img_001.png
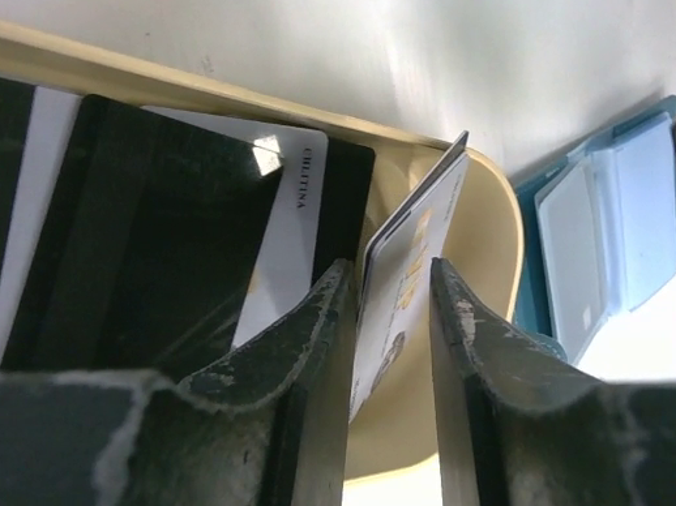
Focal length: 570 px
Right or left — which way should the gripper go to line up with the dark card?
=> left
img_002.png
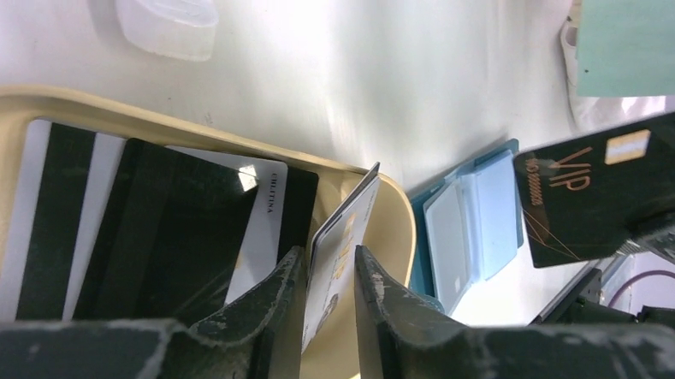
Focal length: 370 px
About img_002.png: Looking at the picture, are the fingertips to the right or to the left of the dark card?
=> right
